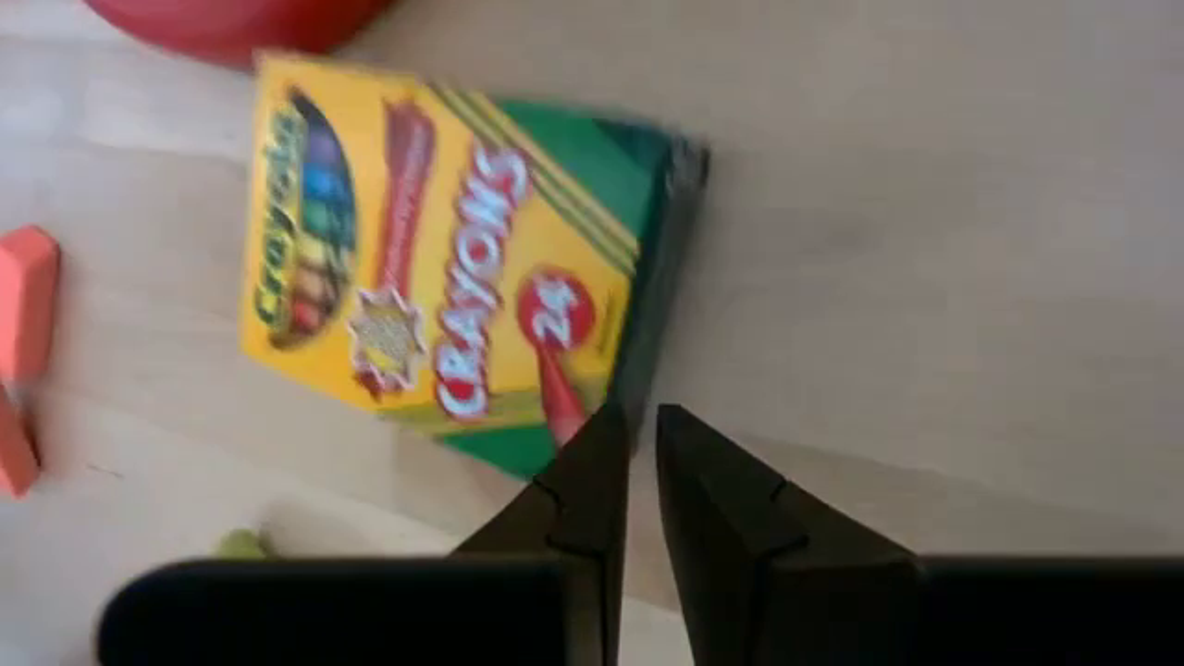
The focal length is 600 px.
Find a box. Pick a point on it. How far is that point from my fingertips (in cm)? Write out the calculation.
Where the fingertips would meet: at (648, 432), depth: about 10.9 cm
Box: at (470, 221), depth: about 11.4 cm
Forward = object depth - fingertip depth = 11.4 - 10.9 = 0.5 cm
Right of the fingertips: about -3.3 cm
Down from the fingertips: about -3.9 cm
Distance = sqrt(forward^2 + right^2 + down^2) = sqrt(0.5^2 + (-3.3)^2 + (-3.9)^2) = 5.1 cm
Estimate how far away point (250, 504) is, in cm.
20.2
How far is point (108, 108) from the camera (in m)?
0.201
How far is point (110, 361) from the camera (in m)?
0.223
